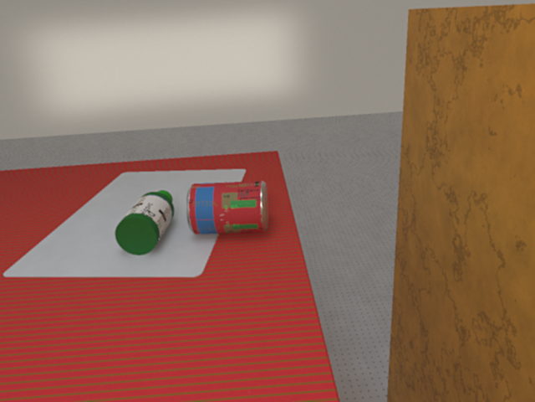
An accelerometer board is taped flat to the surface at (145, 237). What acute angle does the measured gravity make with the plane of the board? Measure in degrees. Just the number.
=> 0
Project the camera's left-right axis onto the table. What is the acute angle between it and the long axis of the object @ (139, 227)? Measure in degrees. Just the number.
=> 86
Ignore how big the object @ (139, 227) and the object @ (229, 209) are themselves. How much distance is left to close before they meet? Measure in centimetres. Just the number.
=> 3.3
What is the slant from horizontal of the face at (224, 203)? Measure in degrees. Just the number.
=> 56
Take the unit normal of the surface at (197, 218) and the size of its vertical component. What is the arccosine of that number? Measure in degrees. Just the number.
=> 88
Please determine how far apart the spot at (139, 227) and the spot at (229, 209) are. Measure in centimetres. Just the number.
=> 12.2
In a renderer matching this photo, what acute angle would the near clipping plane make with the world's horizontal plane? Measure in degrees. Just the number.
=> 68
